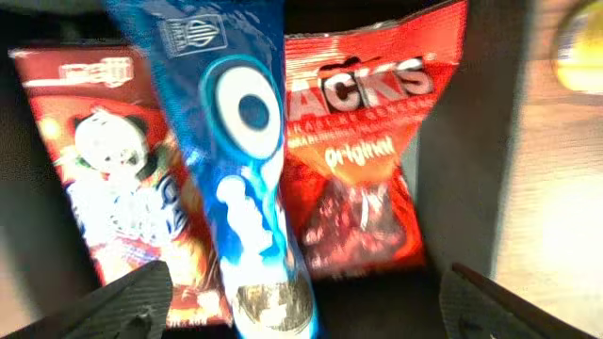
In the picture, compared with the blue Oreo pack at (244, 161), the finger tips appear lower.
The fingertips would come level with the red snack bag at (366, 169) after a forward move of 2in.
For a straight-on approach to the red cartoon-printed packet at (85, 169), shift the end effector 3in left and 1in up.
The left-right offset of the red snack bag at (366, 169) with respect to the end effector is 1in right.
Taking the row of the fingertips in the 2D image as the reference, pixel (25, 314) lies below it.
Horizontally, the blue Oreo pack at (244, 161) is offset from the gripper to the left.
